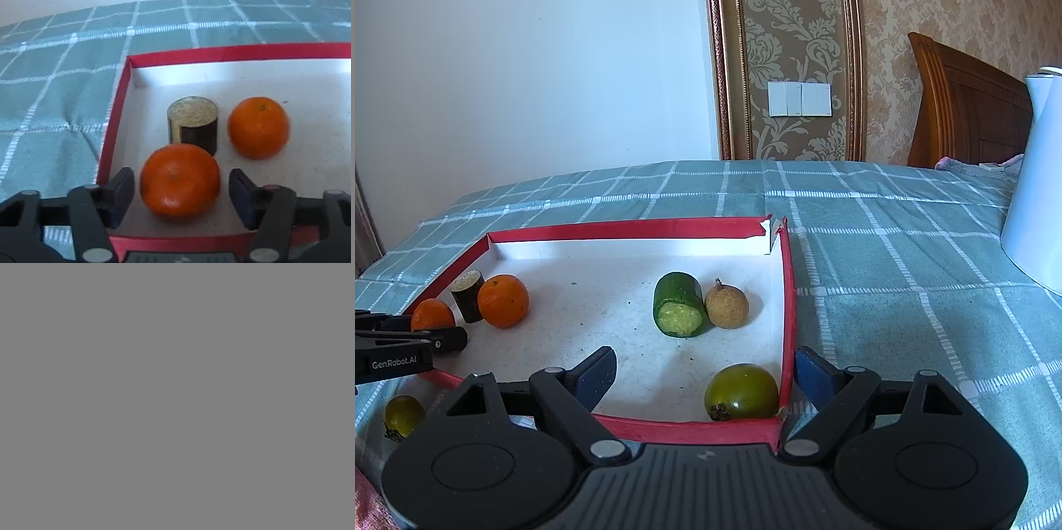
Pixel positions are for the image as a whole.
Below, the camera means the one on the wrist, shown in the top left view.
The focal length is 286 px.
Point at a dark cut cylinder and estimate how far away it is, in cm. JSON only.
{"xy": [193, 124], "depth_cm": 17.6}
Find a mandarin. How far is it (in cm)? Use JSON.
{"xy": [180, 181], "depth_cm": 13.4}
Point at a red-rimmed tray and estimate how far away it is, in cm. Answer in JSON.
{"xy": [265, 52], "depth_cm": 27.0}
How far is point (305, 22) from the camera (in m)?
0.418
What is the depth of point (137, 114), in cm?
24.1
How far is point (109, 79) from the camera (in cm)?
29.8
